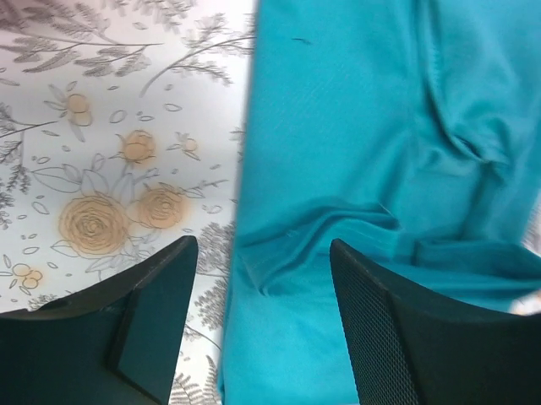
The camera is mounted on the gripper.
the teal cloth near <393, 143> L/R of the gripper: Right
the teal cloth near <393, 143> forward offset from the gripper tips along the gripper's axis: 3.5 inches
